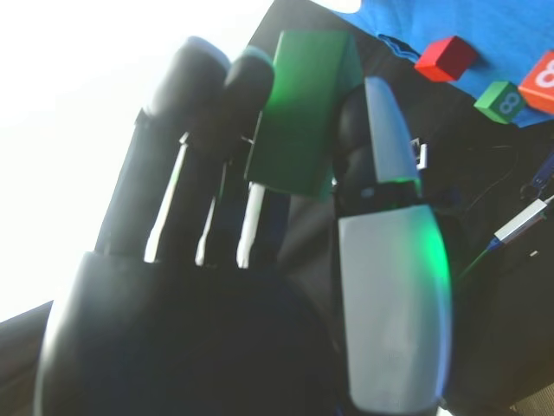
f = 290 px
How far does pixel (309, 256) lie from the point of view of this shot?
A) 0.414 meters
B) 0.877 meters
B)
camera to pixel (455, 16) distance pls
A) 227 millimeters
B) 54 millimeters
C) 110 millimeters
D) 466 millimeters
A)
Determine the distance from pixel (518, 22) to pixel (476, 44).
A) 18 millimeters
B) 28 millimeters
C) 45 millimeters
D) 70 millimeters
D)
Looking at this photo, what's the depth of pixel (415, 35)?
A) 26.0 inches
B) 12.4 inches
B)
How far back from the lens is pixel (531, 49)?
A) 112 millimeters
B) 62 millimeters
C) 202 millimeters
C)
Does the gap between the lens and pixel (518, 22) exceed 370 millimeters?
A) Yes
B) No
B)
